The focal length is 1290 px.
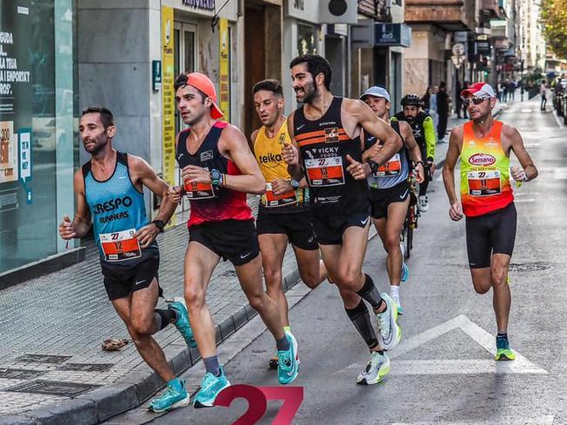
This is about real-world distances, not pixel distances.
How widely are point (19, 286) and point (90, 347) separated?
10.5ft

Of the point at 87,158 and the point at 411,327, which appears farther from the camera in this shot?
the point at 87,158

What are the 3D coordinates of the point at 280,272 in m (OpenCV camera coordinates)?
(-0.02, 0.41, 8.69)

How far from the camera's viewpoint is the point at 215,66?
64.7 ft

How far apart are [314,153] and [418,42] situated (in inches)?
1857

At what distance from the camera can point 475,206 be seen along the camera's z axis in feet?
29.4

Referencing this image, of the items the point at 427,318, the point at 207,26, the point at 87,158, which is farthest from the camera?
the point at 207,26

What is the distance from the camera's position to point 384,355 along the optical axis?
829cm

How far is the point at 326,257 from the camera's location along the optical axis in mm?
8300

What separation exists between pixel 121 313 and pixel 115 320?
2.65m

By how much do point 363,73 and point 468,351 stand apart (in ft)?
108

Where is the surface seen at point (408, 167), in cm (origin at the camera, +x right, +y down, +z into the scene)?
(114, -41, 1183)

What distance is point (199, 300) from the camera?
7.42m

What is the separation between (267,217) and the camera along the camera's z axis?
28.6 feet

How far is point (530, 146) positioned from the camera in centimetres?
3832

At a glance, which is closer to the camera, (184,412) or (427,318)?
(184,412)

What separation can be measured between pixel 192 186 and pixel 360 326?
158 cm

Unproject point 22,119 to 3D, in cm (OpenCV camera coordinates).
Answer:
(-252, -89, 1245)

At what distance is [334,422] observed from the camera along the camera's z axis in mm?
7108

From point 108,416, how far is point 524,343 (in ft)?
10.9

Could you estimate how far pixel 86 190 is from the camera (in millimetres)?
7482

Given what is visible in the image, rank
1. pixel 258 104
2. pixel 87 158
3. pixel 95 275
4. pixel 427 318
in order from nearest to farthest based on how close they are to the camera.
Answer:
pixel 258 104, pixel 427 318, pixel 95 275, pixel 87 158

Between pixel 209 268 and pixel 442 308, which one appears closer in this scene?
pixel 209 268
